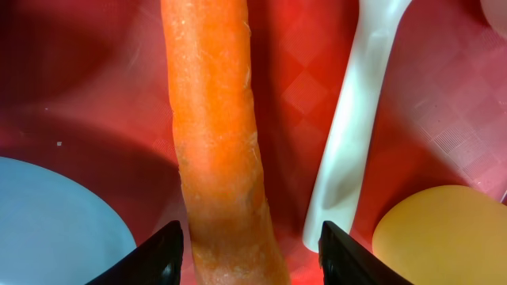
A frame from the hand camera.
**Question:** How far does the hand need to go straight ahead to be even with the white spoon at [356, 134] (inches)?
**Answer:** 0.4 inches

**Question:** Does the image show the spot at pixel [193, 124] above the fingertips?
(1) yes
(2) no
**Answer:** 1

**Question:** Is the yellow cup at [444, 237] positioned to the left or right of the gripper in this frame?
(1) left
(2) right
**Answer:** 2

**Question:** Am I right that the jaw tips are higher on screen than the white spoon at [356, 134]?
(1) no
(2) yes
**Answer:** 1

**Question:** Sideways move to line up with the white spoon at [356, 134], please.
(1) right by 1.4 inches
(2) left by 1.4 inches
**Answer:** 1

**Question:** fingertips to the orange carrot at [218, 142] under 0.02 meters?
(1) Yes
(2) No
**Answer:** 2

